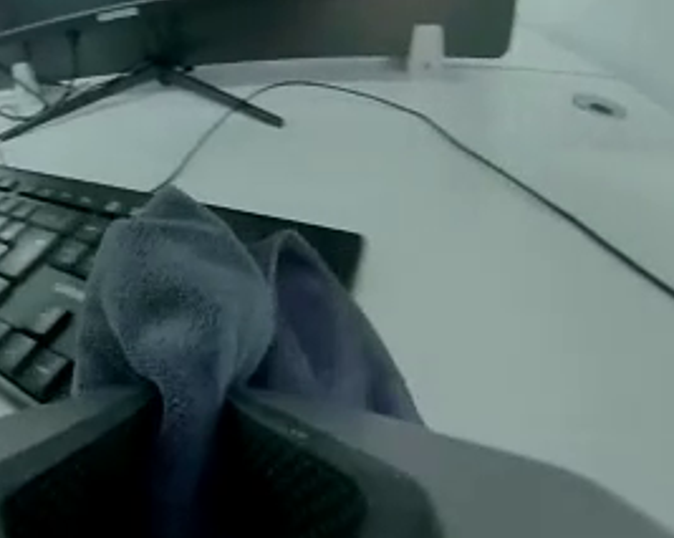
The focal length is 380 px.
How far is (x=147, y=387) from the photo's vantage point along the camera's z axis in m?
0.095

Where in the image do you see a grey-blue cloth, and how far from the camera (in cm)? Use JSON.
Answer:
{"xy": [193, 294], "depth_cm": 10.4}

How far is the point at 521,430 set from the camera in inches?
5.98

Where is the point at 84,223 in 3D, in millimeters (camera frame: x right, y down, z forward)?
(-134, -21, 172)

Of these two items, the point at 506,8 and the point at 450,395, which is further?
the point at 506,8

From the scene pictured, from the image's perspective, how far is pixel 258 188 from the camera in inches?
9.85

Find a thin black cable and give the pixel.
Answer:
(604,241)

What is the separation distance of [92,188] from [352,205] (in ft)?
0.545

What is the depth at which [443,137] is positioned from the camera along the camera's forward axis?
311 mm

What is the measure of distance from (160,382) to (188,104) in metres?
0.336

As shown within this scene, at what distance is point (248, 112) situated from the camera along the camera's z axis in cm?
32.7

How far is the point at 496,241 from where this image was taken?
0.227 m

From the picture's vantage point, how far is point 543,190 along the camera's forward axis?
262 millimetres

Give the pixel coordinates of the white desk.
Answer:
[574, 357]

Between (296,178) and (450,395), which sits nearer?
(450,395)

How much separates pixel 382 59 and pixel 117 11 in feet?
1.072

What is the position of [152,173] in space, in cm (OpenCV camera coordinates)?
(-13.6, -7.1, 25.5)

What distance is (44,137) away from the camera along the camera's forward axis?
29.9 centimetres

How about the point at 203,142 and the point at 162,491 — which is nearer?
the point at 162,491

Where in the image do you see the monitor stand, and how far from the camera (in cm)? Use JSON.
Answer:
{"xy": [170, 79], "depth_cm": 38.0}

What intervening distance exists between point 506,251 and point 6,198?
0.310 m
